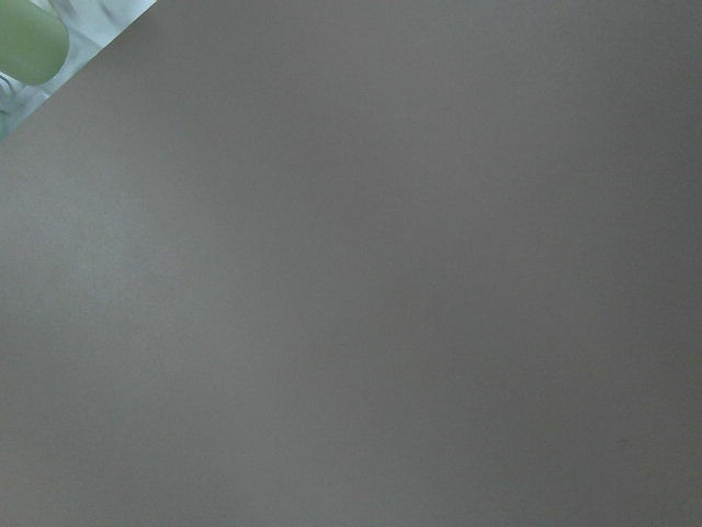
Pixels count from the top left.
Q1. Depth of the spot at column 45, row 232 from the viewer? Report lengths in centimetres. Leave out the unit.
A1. 45.5

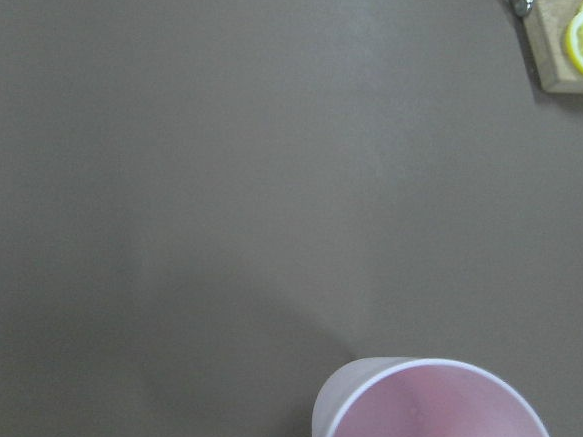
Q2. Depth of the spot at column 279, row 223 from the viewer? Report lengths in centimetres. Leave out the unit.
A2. 25.4

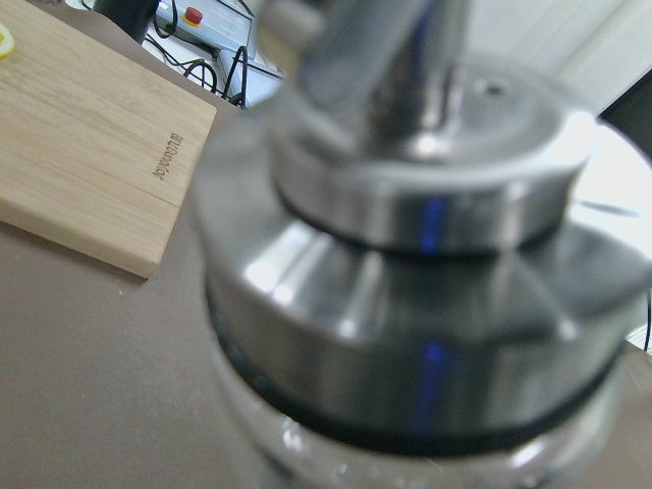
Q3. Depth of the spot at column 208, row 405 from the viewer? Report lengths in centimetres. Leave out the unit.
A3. 28.1

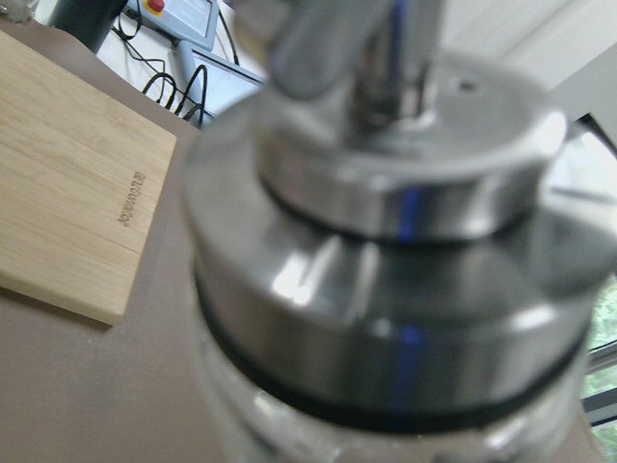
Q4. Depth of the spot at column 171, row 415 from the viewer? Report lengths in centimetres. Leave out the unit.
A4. 34.4

